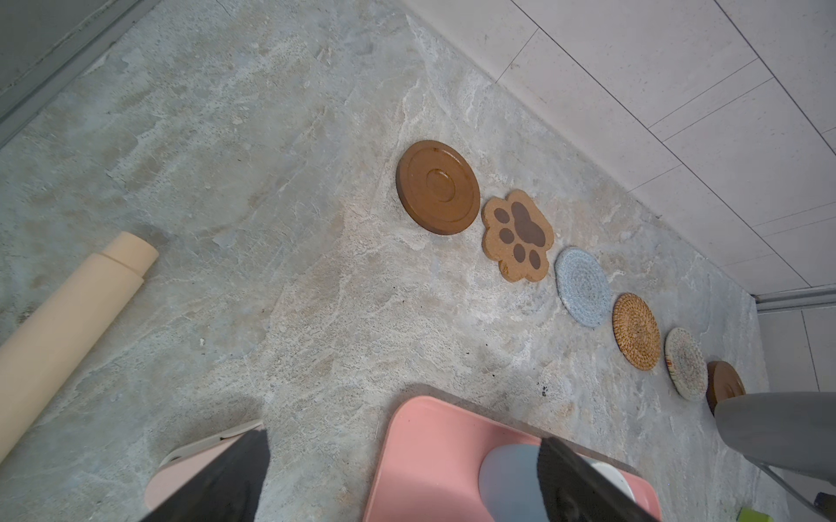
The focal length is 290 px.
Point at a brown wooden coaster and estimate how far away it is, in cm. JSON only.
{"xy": [436, 183], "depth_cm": 34.7}
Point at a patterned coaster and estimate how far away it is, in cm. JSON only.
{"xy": [584, 292], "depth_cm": 41.1}
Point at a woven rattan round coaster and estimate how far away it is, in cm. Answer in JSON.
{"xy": [634, 321], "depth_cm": 44.6}
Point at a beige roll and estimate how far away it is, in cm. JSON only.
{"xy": [100, 281], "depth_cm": 18.5}
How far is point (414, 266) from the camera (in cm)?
31.3
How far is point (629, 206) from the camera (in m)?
0.53
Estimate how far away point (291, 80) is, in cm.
30.6
